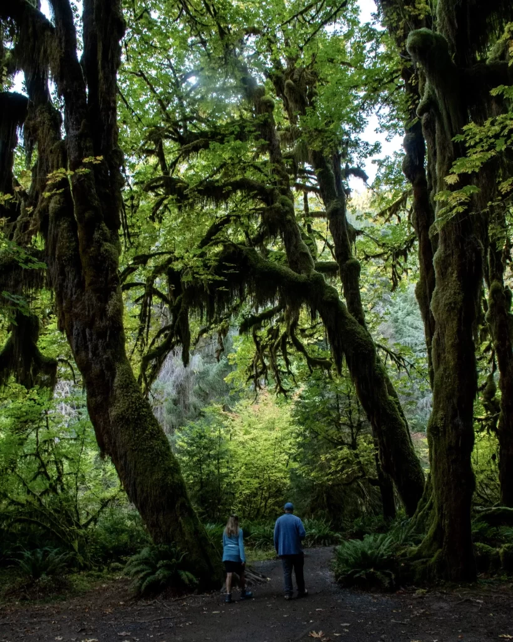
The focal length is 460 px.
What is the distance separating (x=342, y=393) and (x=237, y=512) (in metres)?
5.62

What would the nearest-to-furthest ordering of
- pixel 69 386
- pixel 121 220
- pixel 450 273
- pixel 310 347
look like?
pixel 450 273, pixel 121 220, pixel 310 347, pixel 69 386

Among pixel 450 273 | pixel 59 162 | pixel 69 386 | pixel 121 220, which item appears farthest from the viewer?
pixel 69 386

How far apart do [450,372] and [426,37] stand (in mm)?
4797

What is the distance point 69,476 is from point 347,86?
423 inches

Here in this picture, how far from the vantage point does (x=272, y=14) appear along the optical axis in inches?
444

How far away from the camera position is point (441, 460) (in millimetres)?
6375

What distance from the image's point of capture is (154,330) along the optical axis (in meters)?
14.6

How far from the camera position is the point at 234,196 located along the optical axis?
36.9 ft

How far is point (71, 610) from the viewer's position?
5.98 meters

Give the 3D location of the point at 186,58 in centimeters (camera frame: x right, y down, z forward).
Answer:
(-178, -664, 1159)

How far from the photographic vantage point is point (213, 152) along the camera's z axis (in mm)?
10430

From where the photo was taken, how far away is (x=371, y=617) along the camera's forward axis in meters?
5.07

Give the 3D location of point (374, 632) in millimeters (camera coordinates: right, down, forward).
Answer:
(1170, 3097, 4547)

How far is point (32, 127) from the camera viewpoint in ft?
27.8

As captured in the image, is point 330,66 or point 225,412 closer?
point 330,66

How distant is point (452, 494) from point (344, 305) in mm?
4971

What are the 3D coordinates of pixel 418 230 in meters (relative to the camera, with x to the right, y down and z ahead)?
(3.22, -1.80, 9.12)

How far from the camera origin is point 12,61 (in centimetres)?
916

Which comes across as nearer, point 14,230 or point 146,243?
point 14,230

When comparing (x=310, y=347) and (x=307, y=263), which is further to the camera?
(x=310, y=347)

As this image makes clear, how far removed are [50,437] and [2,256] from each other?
3.87 metres

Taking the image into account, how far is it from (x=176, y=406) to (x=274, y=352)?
36.1ft
